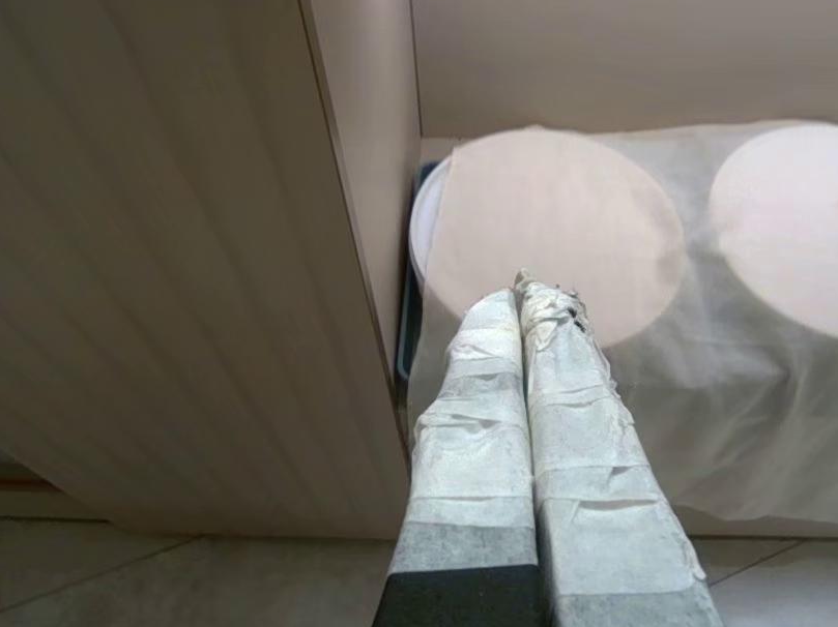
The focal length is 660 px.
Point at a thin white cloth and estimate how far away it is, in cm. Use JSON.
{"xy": [835, 401], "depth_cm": 56.1}
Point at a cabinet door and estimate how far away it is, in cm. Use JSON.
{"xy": [90, 257], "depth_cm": 37.7}
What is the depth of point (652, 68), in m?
0.635
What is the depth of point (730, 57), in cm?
61.8
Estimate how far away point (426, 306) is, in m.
0.547
